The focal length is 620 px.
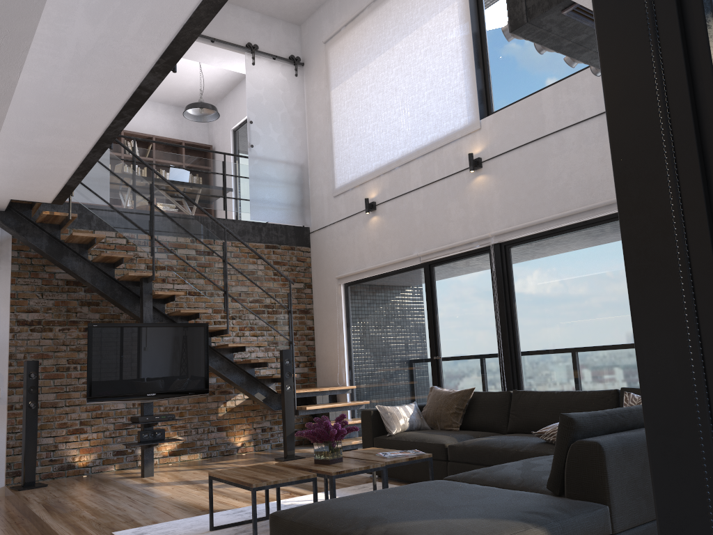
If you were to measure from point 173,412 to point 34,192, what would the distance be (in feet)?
9.64

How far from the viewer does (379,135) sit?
24.3 ft

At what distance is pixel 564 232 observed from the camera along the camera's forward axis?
5344 mm

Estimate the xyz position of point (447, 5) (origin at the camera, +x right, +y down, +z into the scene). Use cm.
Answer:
(96, -288, 655)

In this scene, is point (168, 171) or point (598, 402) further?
point (168, 171)

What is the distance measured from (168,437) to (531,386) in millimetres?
4126

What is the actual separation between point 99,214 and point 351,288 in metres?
3.15

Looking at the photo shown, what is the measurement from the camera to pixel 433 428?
5457mm

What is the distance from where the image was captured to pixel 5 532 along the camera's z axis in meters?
4.53

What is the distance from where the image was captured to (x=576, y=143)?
5.21 meters

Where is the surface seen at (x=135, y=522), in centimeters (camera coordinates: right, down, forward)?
(-149, 165, 415)

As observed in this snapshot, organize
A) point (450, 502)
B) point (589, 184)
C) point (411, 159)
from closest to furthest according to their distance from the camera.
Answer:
point (450, 502) < point (589, 184) < point (411, 159)

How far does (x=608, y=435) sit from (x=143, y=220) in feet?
16.6

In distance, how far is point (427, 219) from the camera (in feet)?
21.9

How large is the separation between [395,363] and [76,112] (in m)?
4.39

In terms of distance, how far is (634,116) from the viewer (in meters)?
0.98

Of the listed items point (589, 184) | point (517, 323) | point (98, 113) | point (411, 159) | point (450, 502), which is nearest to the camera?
point (450, 502)

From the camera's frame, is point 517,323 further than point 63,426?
No

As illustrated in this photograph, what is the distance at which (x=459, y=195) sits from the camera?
20.7 ft

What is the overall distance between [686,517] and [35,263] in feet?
22.6

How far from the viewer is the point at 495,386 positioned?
233 inches

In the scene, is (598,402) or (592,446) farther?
(598,402)

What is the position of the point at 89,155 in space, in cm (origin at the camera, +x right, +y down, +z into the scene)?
(-204, -93, 471)
